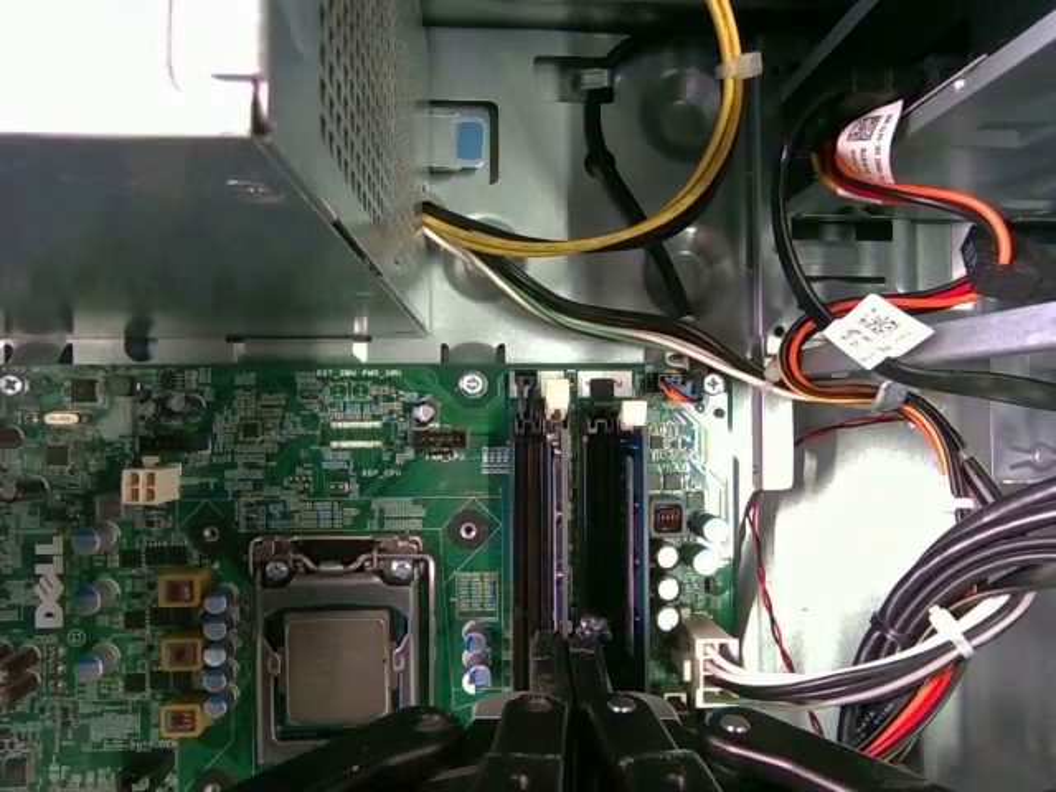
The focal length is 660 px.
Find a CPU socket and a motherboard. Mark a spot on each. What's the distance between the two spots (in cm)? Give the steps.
CPU socket: pixel (347, 606), depth ≈ 18.8 cm
Motherboard: pixel (261, 556), depth ≈ 18.9 cm
Offset in the image plane ≈ 2.9 cm
Depth offset = 18.9 − 18.8 = 0.1 cm
Distance = √(offset in the image plane² + depth offset²) = √(2.9² + 0.1²) = 2.9 cm
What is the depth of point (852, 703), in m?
0.152
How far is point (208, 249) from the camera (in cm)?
9.2
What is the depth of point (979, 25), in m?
0.123
